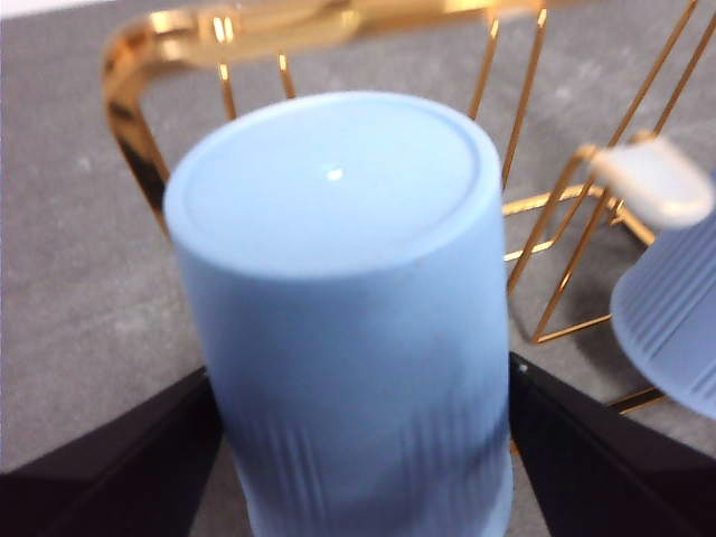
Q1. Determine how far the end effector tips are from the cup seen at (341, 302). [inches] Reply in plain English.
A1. The cup seen at (341, 302) sits 2.6 in from the gripper's fingertips.

